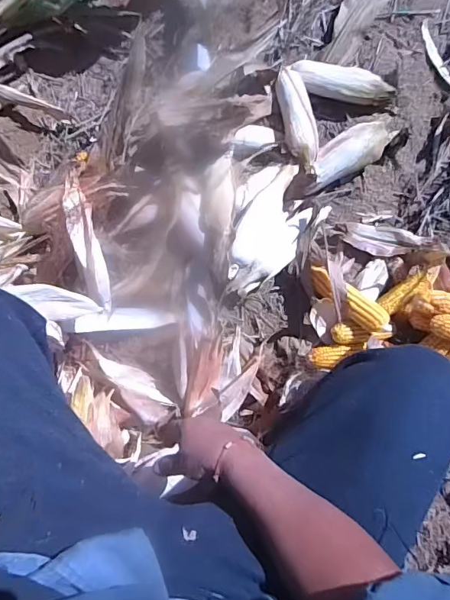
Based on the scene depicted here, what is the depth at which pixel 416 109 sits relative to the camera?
91.8 cm

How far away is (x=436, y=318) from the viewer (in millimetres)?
758

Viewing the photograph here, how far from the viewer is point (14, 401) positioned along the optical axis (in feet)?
1.166

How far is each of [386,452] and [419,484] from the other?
0.042m

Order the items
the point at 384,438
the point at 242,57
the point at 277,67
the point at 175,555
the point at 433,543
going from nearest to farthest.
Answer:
the point at 175,555, the point at 384,438, the point at 242,57, the point at 433,543, the point at 277,67

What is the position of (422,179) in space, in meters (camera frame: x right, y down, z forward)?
(0.417, -0.255, 0.909)

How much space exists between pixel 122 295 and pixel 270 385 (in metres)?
0.327

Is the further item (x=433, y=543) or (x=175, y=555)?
(x=433, y=543)

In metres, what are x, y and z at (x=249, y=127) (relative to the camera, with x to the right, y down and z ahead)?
(0.047, -0.336, 0.831)

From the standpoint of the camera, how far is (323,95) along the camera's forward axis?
0.879 meters

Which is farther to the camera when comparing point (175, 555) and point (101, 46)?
point (101, 46)

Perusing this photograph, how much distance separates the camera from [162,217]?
0.784 meters

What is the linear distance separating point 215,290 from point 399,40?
26.92 inches

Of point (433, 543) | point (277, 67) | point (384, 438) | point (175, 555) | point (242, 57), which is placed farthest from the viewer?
point (277, 67)

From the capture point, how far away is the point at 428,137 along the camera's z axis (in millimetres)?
917

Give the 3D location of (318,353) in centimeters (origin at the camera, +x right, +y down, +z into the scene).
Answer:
(17.7, 10.2, 82.0)

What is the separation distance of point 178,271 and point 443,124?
639mm

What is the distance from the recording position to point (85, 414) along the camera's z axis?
66.9 cm

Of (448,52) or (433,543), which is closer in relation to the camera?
(433,543)

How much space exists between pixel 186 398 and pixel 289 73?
0.664 metres

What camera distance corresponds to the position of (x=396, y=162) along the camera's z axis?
0.894 meters

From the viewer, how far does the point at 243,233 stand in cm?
78.3

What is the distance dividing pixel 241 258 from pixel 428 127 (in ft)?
1.698
